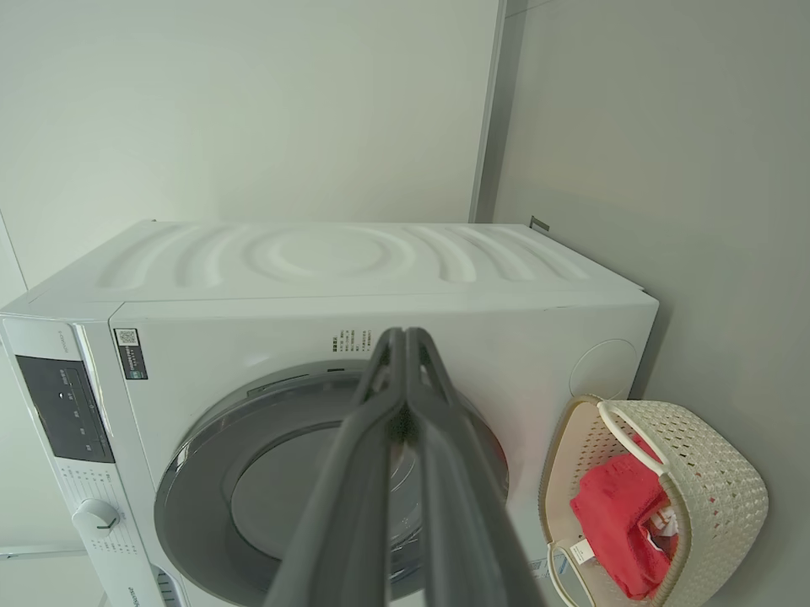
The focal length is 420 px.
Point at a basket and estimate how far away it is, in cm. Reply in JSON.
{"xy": [711, 481], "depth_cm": 35.0}
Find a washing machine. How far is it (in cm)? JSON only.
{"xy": [190, 342], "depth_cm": 39.4}
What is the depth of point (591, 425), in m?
0.486
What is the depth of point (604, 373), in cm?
46.6
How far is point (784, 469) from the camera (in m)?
0.355
